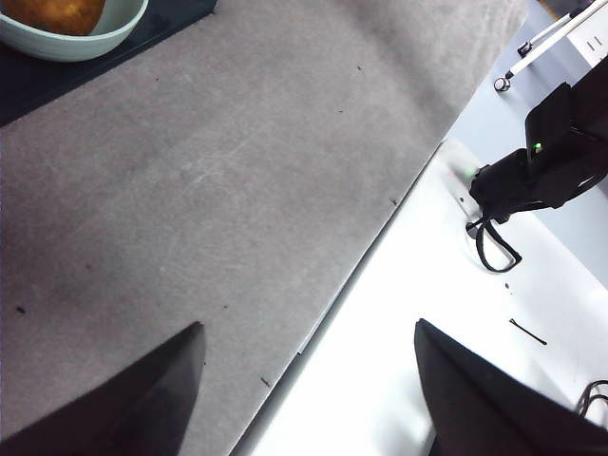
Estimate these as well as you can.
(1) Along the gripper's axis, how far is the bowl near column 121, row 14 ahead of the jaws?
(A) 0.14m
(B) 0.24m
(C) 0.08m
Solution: (B)
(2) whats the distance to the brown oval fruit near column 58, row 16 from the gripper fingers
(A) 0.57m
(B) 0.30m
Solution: (B)
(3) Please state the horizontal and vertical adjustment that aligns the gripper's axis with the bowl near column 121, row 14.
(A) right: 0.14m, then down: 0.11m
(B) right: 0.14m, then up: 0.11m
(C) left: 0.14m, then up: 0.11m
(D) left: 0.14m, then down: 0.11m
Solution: (C)
